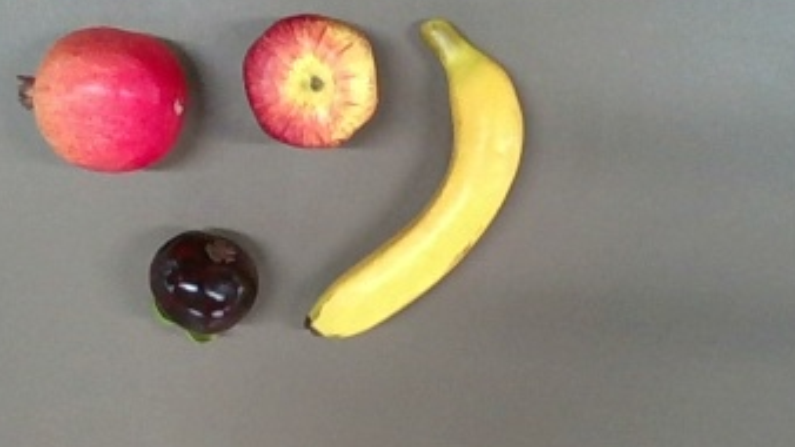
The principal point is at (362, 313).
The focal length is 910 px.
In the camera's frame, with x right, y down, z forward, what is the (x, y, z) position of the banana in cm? [3.6, -3.6, 51.4]
